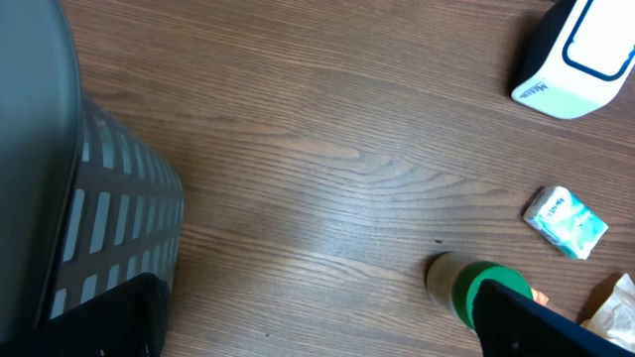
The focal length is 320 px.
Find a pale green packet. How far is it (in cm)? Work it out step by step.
Location: (559, 214)
Endpoints: (549, 241), (582, 203)
Size in the image = √((582 − 549)² + (241 − 203)²) = 50 px
Physical size ≈ 5.6 cm
Depth = focal length × physical size ÷ size in the image = 320 × 5.6 ÷ 50 = 35.8 cm
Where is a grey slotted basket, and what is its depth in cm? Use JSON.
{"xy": [120, 239], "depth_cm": 17.1}
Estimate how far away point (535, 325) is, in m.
0.07
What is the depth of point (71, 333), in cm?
6.2
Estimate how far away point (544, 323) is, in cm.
6.7
